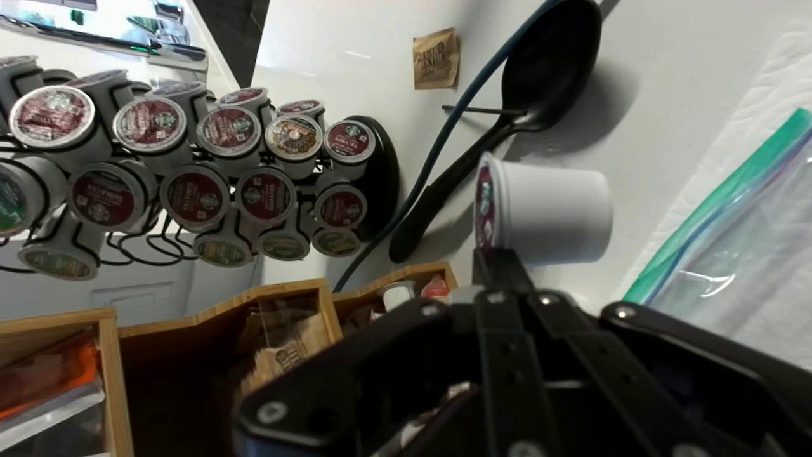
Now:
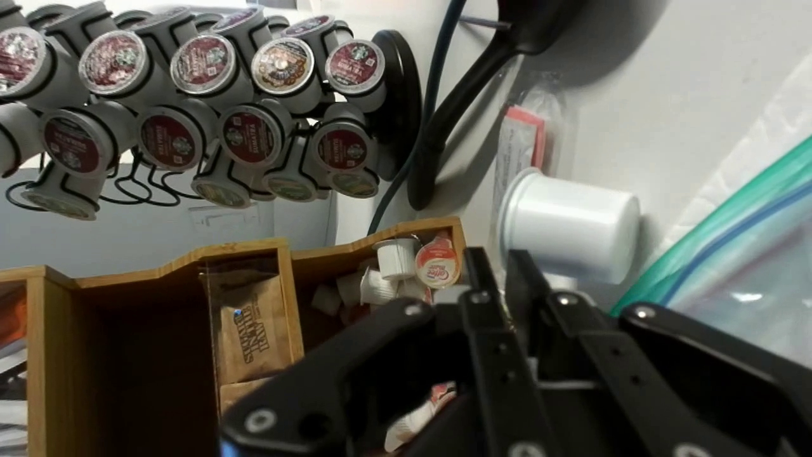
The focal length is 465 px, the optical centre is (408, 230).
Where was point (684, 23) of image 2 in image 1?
[646, 113]
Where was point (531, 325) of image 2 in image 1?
on the gripper
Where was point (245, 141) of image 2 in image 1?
[262, 200]
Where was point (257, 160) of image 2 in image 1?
[270, 217]
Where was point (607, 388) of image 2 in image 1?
on the gripper
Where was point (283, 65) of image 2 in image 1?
[296, 136]
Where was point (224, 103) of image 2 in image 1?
[243, 166]
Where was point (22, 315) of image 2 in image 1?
[91, 358]
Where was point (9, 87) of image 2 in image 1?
[53, 139]
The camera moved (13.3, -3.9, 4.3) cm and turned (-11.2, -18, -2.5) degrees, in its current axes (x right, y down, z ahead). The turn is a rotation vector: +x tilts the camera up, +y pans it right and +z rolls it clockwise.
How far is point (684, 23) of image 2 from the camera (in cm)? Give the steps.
Same point in image 1: (646, 113)
Lens distortion: small
Without the rotation = (646, 113) rotated by (11.2, 18, 2.5) degrees = (920, -21)
Shift in x = 920 - 684 = 236 px
Pixels from centre = 920 - 408 = 512 px
Depth = (focal length * move right - pixels from centre * move ahead) / shift = (465 * 13.3 - 512 * 4.3) / 236 = (6184.5 - 2201.6) / 236 = 3982.9 / 236 = 16.9 cm
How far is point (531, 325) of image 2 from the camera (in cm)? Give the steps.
Same point in image 1: it moves with the camera, so can't triangulate
Depth by eye ≈ 13.9 cm
